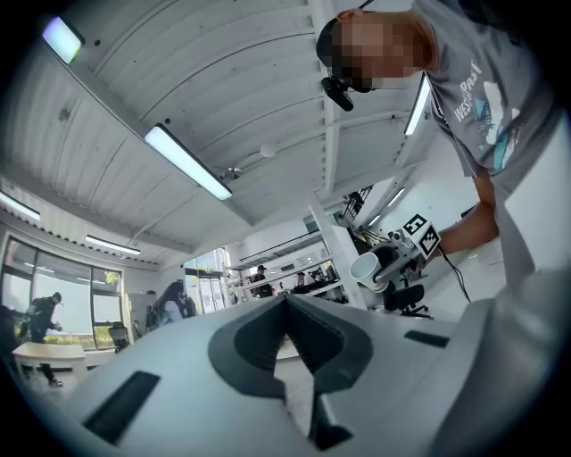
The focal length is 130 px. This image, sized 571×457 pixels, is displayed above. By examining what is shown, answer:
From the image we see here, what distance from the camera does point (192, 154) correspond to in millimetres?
1084

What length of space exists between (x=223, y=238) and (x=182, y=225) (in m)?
1.141

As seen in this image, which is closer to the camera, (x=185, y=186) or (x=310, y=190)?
(x=185, y=186)

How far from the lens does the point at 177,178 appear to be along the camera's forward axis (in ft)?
5.228

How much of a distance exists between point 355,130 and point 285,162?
1332 millimetres

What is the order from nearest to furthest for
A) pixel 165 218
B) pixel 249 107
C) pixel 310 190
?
pixel 249 107, pixel 165 218, pixel 310 190

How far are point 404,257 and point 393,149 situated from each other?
376.5 cm

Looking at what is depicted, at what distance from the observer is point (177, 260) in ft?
11.674

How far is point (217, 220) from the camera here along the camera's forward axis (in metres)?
2.916

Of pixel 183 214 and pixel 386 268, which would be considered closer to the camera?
pixel 386 268

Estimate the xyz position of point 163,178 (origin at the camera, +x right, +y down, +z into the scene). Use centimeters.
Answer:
(-175.2, -73.3, 147.1)

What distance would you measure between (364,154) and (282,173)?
1.855 m

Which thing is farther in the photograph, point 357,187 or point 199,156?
point 357,187

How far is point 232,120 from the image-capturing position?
123.9 centimetres

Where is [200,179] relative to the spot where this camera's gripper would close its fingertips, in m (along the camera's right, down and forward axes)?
(-1.008, -0.630, 1.264)

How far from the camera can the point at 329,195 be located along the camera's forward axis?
10.441 ft

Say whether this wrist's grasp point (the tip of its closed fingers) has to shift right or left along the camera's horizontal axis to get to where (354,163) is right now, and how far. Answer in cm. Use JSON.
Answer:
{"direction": "right", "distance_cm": 154.1}

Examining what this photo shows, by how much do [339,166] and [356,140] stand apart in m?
0.656

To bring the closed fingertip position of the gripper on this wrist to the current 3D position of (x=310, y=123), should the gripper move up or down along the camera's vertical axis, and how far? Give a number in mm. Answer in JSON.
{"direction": "up", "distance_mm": 1515}

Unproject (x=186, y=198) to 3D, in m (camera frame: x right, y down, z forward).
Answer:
(-1.718, -0.524, 1.985)

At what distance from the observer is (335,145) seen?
180.9 cm

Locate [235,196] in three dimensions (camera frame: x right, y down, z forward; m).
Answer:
(-0.943, -0.613, 2.440)

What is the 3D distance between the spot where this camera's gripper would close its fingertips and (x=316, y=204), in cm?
315.7

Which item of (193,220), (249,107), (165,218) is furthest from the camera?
(193,220)

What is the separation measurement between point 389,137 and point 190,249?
226.70 inches

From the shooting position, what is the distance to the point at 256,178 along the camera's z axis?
7.223ft

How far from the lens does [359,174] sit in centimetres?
306.9
